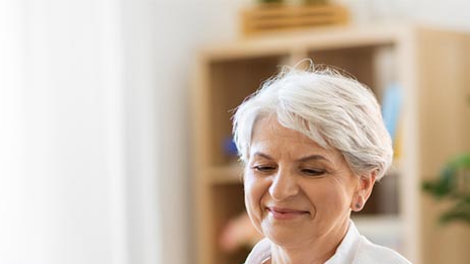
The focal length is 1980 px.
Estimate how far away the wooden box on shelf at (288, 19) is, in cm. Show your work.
Edges: (239, 21), (348, 9)
Actual span ≈ 27.0 cm
Apparent span = √((348 − 239)² + (21 − 9)²) = 110 px
Depth = focal length × actual span / apparent span = 1980 × 27.0 / 110 = 486.0 cm
